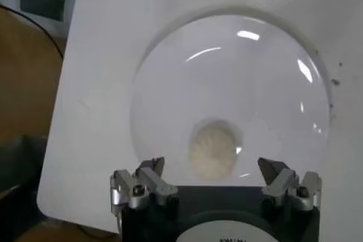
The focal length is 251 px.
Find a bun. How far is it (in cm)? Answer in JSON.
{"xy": [215, 149], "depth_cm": 38.2}
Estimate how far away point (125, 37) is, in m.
0.407
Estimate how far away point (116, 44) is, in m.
0.409
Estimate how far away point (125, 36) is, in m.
0.407
